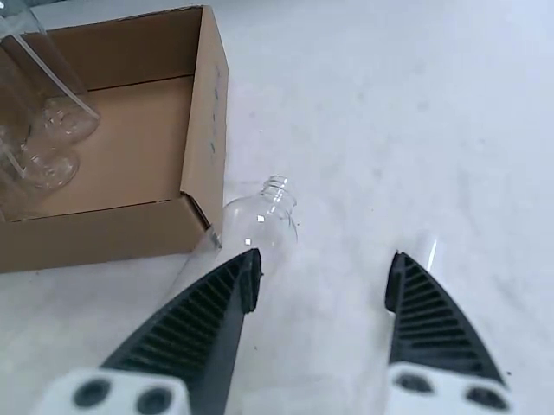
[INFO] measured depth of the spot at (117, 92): 29.5 centimetres
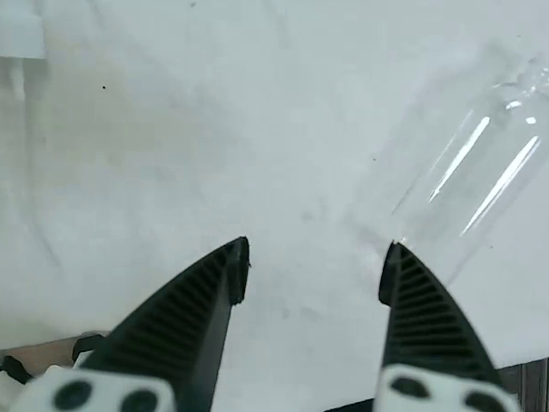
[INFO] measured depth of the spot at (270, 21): 19.3 centimetres
